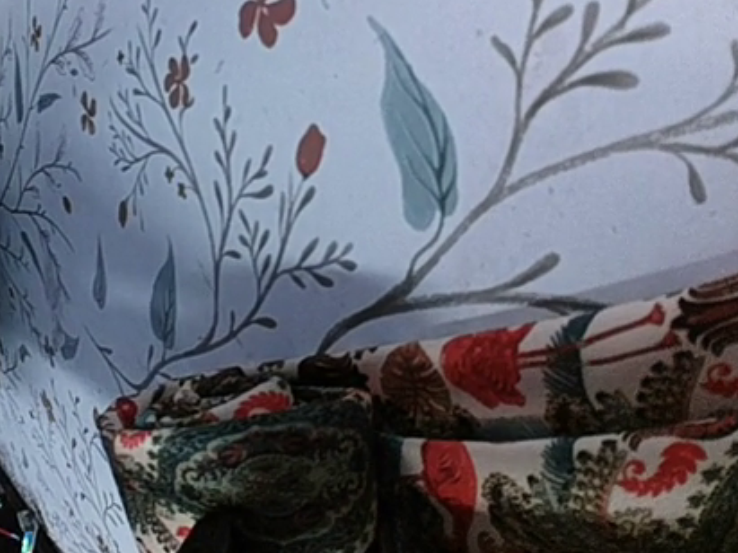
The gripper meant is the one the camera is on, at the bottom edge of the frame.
camera to the fabric near (643, 473) distance pls
(in centimetres) Tell me briefly.
Estimated at 5.5 cm.
In this picture, the fabric near (643, 473) is left of the gripper or right? Tell me briefly.
Right for the fabric near (643, 473).
To aim the TCP right at the fabric near (643, 473), is that up or down in the image? Tell me briefly.
That's a move up.
